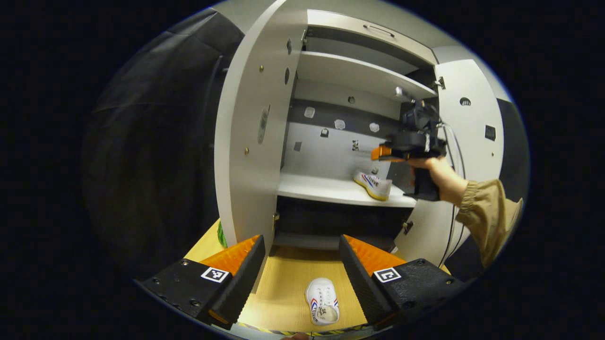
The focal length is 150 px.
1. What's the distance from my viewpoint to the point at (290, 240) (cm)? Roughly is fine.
About 44 cm.
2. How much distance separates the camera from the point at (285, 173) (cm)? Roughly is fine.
About 55 cm.
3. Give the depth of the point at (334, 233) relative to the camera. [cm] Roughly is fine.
About 50 cm.
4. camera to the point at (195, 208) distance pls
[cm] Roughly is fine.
About 67 cm.
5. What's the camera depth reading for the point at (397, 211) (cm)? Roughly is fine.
About 50 cm.
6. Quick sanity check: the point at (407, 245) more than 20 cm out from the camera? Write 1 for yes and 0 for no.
1
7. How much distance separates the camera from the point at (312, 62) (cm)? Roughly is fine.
About 36 cm.
